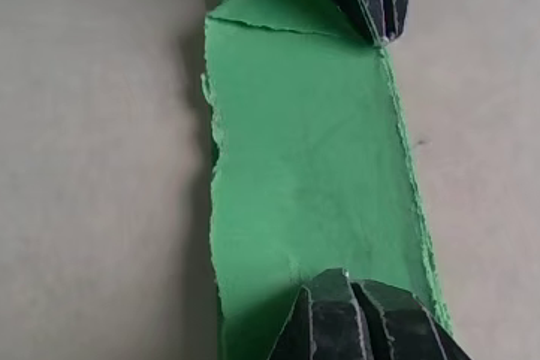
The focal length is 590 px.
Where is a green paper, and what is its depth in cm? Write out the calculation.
Pixel: (314, 181)
Endpoints: (213, 130), (401, 117)
Apparent span = √((401 - 213)² + (130 - 117)²) = 188 px
Real span ≈ 3.9 cm
Depth = focal length · real span / apparent span = 590 · 3.9 / 188 = 12.2 cm
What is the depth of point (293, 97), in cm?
12.3
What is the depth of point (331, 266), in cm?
10.9
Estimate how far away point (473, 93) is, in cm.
12.9
